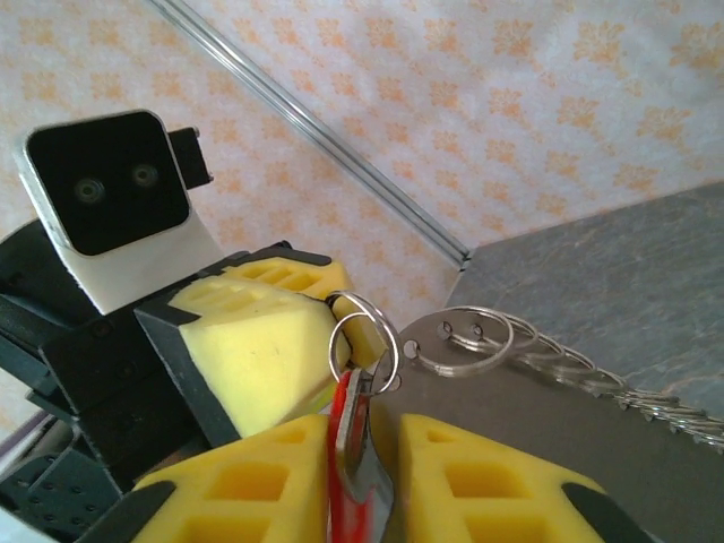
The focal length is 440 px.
How far is the spot at [481, 189] from where the picture was taken?
Options: 48 centimetres | 126 centimetres | 78 centimetres
78 centimetres
need distance the spot at [481, 189] to the spot at [612, 80]
Options: 30 centimetres | 11 centimetres | 19 centimetres | 49 centimetres
30 centimetres
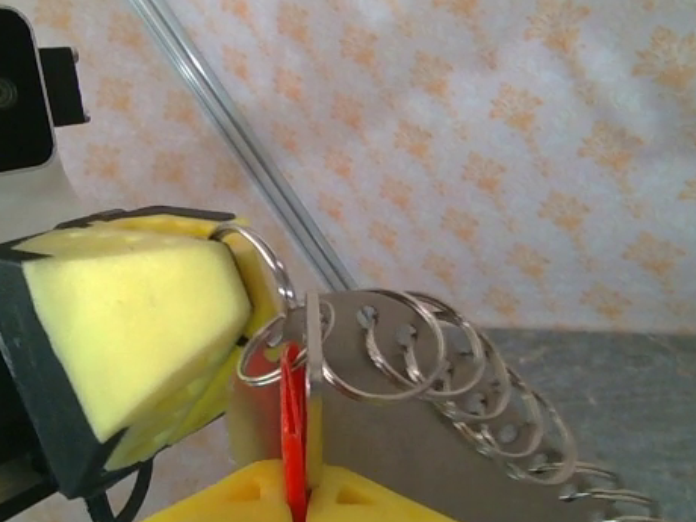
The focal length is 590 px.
How far is the spot at [268, 147] from where the picture was taken?
Options: 89 centimetres | 135 centimetres
89 centimetres
need distance the key at [297, 430] to the spot at [554, 254]
Options: 44 centimetres | 20 centimetres | 30 centimetres | 65 centimetres
65 centimetres
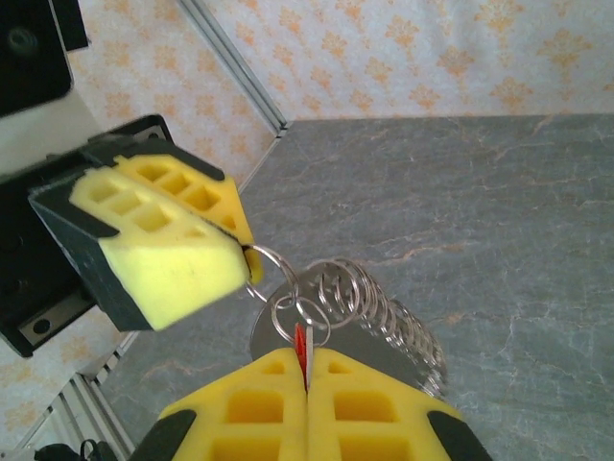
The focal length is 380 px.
How far is the spot at [36, 317] from where the picture was taken?
Options: 14 centimetres | 21 centimetres
14 centimetres
need distance the spot at [67, 420] to the spot at [557, 57]
Options: 25 centimetres | 13 centimetres | 50 centimetres | 98 centimetres
98 centimetres
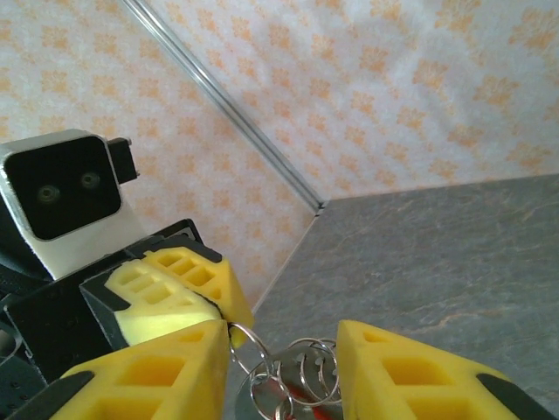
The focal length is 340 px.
How far is the spot at [341, 211] from where the picture was taken?
Options: 87 centimetres | 182 centimetres
87 centimetres
need distance the spot at [258, 289] to the spot at [370, 110]
Options: 82 centimetres | 54 centimetres
54 centimetres
